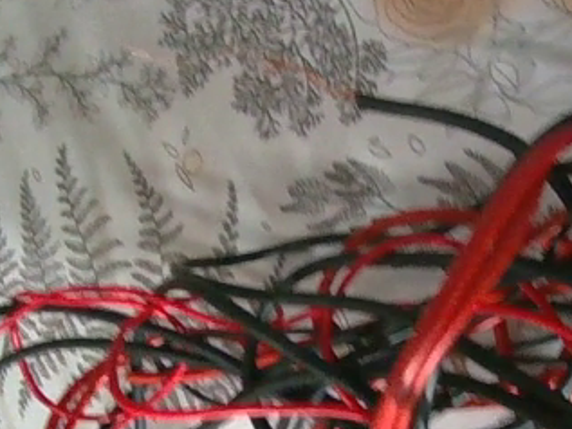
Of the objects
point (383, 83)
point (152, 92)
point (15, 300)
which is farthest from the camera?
point (15, 300)

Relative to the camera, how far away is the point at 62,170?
247mm

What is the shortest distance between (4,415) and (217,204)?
0.374 ft

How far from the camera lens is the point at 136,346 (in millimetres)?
183

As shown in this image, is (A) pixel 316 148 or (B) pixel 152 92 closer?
(A) pixel 316 148

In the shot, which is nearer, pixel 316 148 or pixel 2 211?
pixel 316 148

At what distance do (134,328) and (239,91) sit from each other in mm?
75

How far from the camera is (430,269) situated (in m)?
0.174

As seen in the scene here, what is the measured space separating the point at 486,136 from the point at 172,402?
0.377ft

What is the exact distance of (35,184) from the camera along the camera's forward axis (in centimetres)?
25.4

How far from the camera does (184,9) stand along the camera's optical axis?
22.5 centimetres

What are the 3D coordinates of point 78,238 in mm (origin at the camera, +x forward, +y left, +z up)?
(240, 68, -8)

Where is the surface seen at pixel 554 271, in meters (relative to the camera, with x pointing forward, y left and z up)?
(0.128, -0.051, -0.011)

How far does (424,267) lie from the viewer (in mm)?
175

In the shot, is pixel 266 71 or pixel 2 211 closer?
pixel 266 71

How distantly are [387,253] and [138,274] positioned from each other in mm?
85

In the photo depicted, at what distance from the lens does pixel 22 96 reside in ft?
0.857

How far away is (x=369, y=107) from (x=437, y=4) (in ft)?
0.102

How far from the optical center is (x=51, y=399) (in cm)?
23.9

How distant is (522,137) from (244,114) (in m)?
0.082

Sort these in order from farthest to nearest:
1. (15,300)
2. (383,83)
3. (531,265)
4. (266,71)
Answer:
(15,300), (266,71), (383,83), (531,265)

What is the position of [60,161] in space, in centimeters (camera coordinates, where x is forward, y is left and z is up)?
(24.8, 7.5, 1.8)

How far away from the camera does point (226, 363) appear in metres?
0.170
